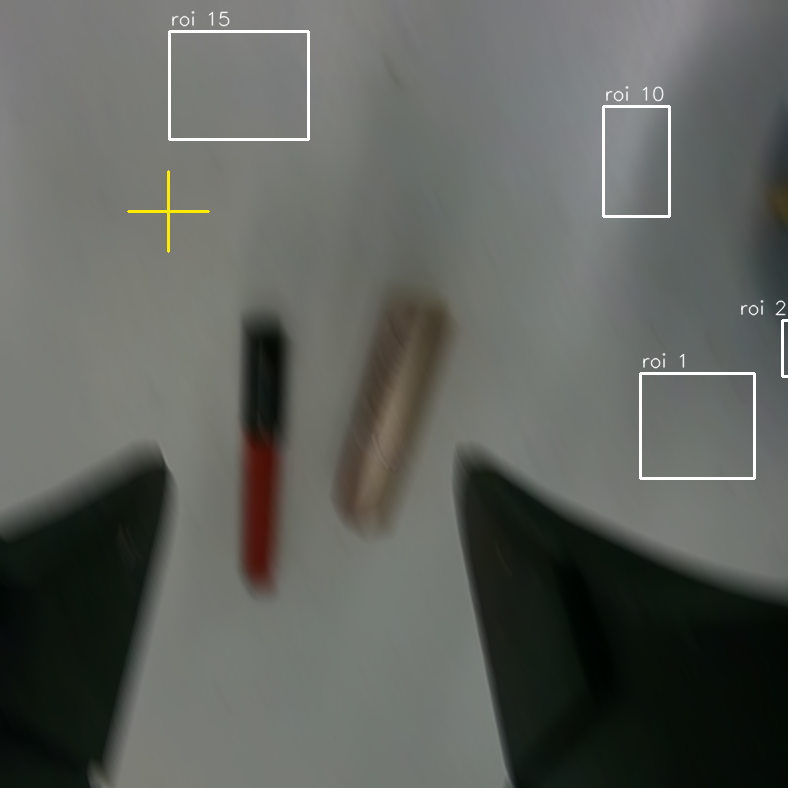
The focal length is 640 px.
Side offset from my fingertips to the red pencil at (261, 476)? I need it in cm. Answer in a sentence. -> To be in line with the red pencil at (261, 476), the fingertips should slide 2 cm to the left.
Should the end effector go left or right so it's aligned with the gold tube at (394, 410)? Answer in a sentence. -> To reach the gold tube at (394, 410), the hand has to go right.
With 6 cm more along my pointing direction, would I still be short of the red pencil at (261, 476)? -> no
